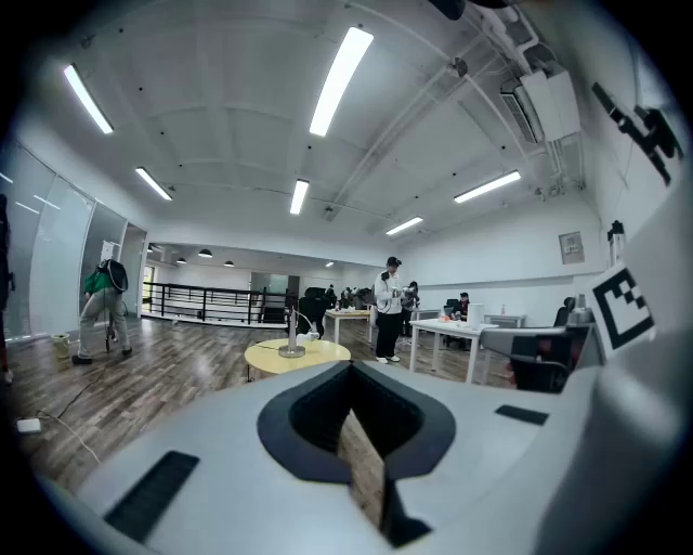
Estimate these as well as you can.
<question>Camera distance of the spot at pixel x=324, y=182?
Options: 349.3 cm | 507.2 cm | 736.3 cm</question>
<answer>349.3 cm</answer>
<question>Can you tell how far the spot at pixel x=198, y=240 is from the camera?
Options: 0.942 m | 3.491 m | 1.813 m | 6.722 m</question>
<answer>3.491 m</answer>
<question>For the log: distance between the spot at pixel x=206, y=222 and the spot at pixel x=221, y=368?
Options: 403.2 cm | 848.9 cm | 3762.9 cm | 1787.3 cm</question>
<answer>403.2 cm</answer>
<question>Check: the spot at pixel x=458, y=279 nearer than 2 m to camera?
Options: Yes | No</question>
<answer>No</answer>
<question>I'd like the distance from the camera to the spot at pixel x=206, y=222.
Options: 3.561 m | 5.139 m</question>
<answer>3.561 m</answer>
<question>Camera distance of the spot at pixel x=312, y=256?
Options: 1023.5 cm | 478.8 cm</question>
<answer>478.8 cm</answer>
